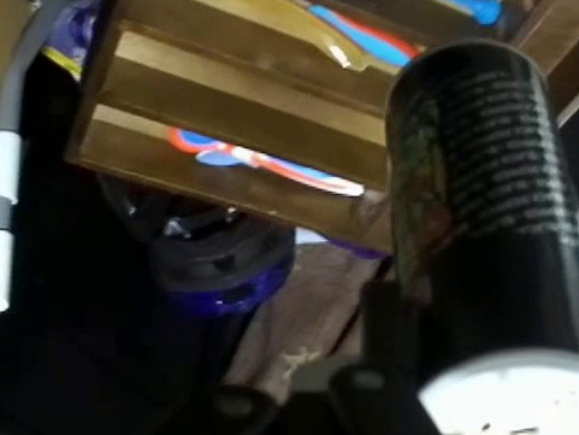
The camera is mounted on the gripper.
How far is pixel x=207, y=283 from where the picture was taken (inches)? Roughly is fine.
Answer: approximately 48 in
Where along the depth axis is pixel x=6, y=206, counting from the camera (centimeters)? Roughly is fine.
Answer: approximately 80 cm
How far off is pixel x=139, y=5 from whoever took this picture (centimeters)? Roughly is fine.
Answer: approximately 57 cm
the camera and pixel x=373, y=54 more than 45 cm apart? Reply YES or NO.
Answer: YES
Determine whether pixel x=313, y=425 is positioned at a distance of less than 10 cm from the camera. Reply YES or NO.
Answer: NO
